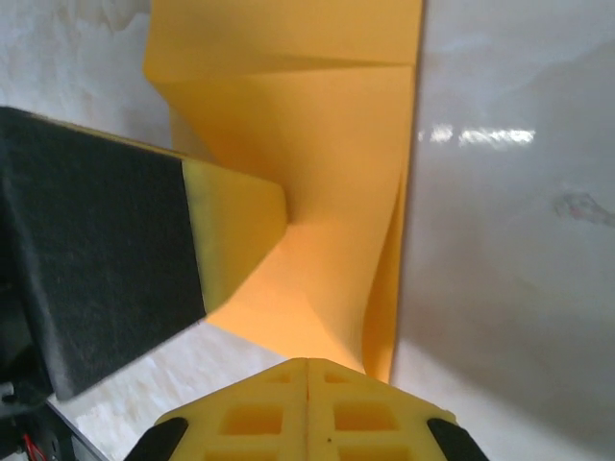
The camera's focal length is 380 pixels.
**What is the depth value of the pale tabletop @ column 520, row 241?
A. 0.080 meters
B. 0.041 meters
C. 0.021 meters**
A

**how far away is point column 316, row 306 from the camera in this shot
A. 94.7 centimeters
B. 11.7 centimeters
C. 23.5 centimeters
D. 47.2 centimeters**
B

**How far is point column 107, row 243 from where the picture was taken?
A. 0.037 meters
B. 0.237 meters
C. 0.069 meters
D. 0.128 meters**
C

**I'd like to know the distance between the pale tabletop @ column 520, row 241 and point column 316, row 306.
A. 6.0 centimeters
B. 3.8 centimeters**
A

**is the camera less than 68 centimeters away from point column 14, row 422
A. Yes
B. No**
A

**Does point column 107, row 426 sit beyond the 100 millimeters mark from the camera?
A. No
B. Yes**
B

